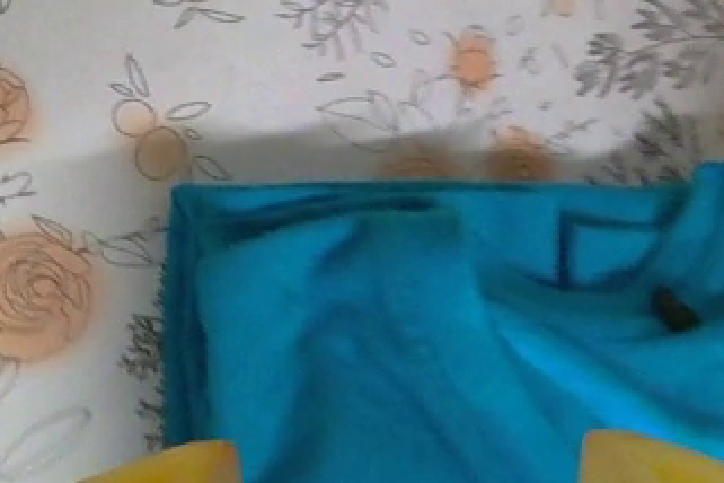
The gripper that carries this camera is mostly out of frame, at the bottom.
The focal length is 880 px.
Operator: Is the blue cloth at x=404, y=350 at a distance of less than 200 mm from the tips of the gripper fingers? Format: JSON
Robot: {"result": true}
